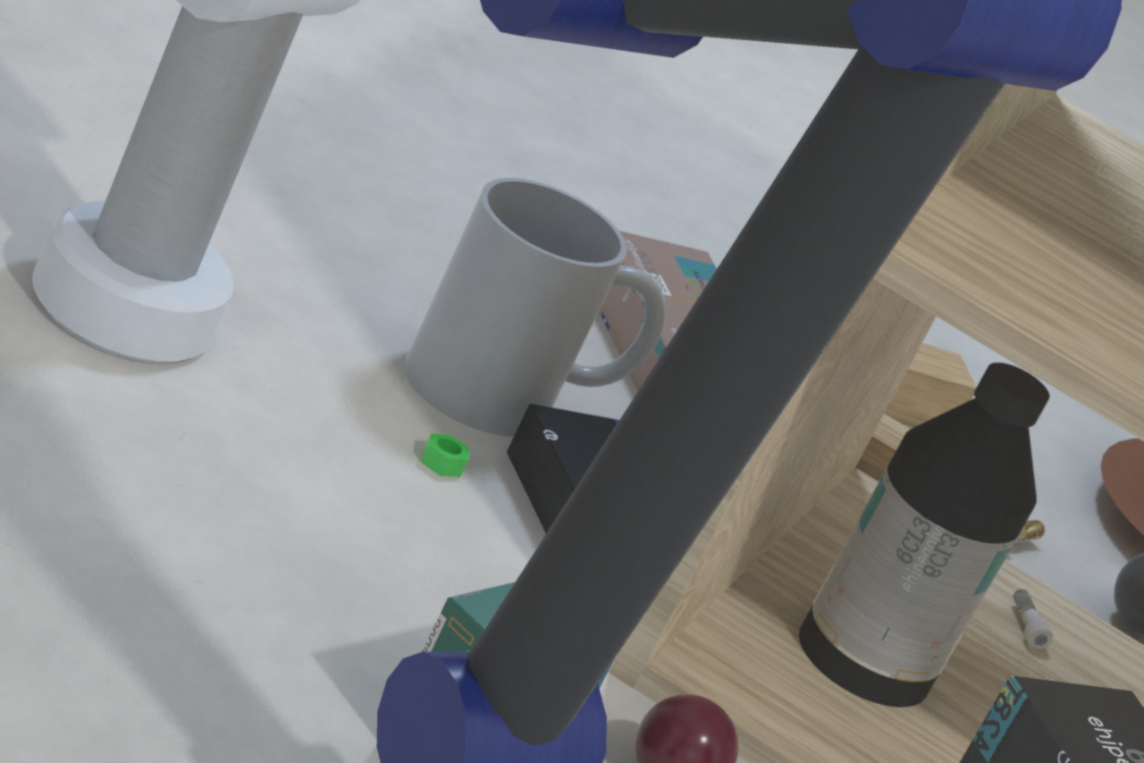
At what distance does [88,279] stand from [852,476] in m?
0.408

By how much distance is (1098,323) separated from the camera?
1359mm

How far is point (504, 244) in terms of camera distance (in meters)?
1.535

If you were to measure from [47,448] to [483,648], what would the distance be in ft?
1.049

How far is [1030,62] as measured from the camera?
1000 millimetres

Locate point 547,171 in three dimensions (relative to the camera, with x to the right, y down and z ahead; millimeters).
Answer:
(-14, -116, 1852)

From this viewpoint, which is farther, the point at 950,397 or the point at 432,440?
the point at 950,397

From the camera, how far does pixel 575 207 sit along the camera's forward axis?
5.230ft

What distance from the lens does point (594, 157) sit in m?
1.894

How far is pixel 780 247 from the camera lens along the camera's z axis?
41.24 inches

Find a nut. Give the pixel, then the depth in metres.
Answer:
(445, 455), 1.521 metres

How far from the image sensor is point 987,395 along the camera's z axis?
4.714ft

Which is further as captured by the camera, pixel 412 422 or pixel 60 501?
pixel 412 422

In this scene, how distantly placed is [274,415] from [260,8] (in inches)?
7.77

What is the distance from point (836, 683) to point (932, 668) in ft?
0.142

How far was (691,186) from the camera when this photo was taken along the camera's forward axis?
1.916m

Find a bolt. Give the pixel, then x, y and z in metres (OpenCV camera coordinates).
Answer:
[1032, 621], at (0.219, 0.114, 1.587)

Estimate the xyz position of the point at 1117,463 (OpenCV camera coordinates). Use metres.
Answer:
(0.293, 0.044, 1.794)
